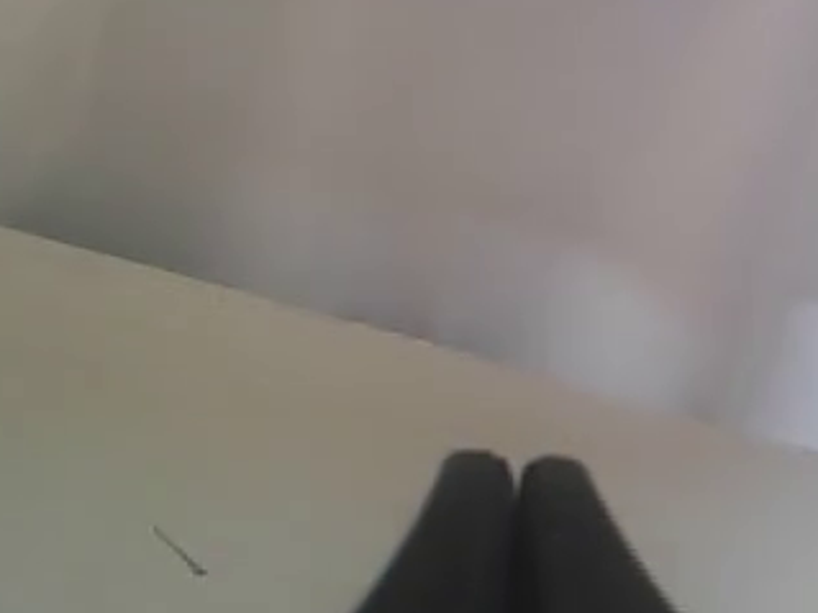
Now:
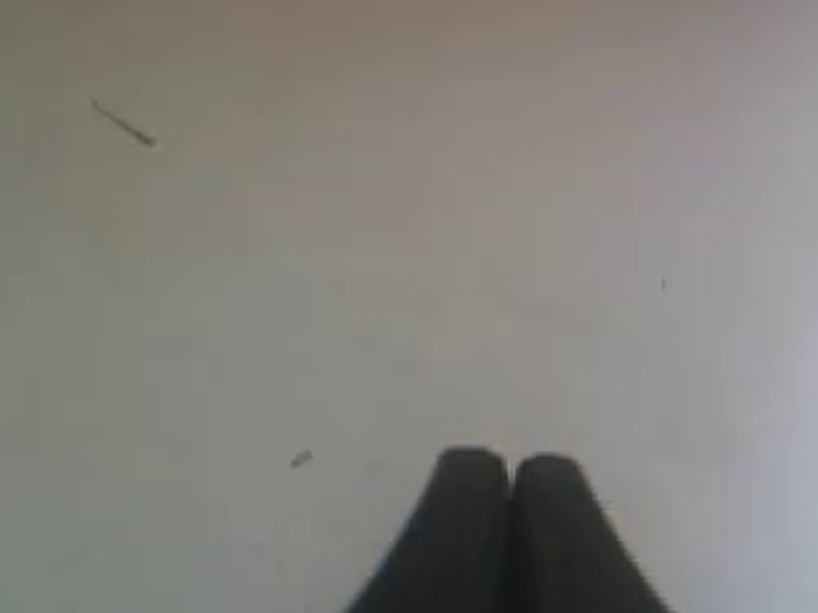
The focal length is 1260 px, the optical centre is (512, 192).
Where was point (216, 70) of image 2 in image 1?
[270, 500]
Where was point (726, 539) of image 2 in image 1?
out of view
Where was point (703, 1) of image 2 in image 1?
[739, 458]
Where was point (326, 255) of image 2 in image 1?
out of view
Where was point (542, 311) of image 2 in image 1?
out of view
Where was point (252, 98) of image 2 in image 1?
[301, 534]
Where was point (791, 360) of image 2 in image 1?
out of view
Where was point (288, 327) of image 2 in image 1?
out of view
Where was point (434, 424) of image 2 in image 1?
out of view
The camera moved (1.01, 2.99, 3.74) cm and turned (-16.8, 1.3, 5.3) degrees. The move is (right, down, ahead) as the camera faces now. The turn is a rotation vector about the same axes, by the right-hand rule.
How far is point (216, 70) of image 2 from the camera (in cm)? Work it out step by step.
Same point in image 1: (270, 500)
Lens distortion: small
Without the rotation = (270, 500) rotated by (16.8, -1.3, -5.3) degrees = (260, 147)
Disparity in y = 147 - 70 = 77 px
Pixels from centre = 147 - 192 = -45 px
Depth = (focal length * move down - pixels from centre * move ahead) / disparity = (1260 * 2.99 - (-45) * 3.74) / 77 = (3767.4 - (-168.3)) / 77 = 3935.7 / 77 = 51.1 cm
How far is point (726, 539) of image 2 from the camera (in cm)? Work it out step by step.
Same point in image 1: out of view, so can't triangulate
Depth by eye: about 34.5 cm
